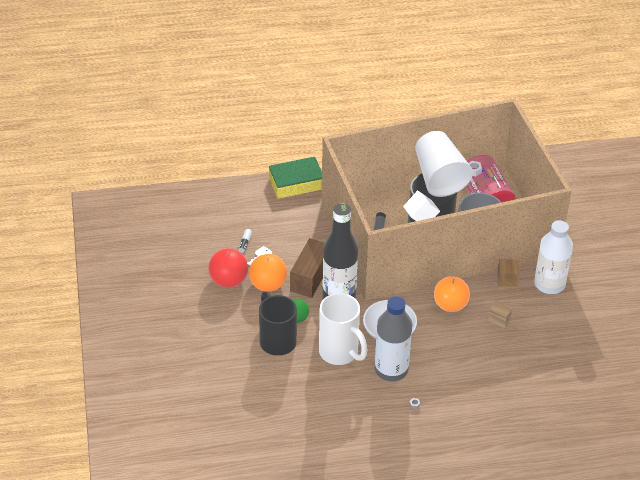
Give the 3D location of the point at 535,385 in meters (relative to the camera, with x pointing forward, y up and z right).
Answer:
(2.625, -0.249, 0.369)

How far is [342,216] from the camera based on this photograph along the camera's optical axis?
8.455ft

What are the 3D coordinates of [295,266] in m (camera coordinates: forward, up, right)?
(2.738, -0.047, -0.044)

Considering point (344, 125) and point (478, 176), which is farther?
point (344, 125)

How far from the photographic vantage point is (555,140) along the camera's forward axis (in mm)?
4014

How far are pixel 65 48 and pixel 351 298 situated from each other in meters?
1.910

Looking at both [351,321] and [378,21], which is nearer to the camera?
[351,321]

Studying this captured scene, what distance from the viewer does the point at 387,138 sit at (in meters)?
2.844

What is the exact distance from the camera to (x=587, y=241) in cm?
286.3

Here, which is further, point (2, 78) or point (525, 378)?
point (2, 78)

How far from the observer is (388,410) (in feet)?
8.475

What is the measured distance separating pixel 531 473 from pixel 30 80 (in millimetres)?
2160

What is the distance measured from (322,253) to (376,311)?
0.146 metres

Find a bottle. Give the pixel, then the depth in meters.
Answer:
[393,341], 2.550 meters

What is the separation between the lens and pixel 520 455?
2.523 m

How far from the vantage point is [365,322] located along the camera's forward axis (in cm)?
269.2

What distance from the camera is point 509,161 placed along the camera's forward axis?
2962 mm

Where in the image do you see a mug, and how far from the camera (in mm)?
(277, 324), 2602 mm

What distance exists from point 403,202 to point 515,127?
254mm
